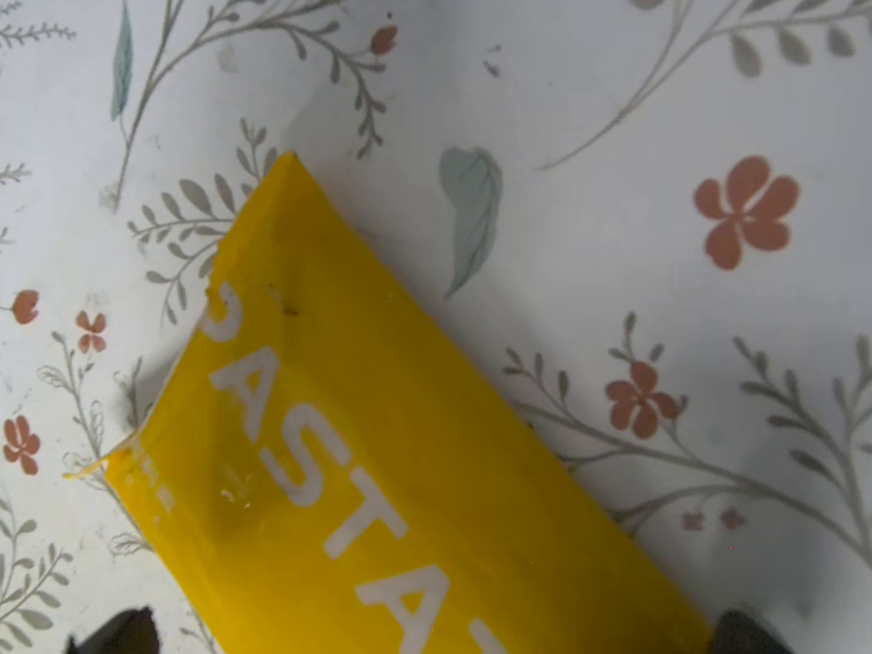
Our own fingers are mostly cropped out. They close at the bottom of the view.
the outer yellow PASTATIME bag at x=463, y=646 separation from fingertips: 8 millimetres
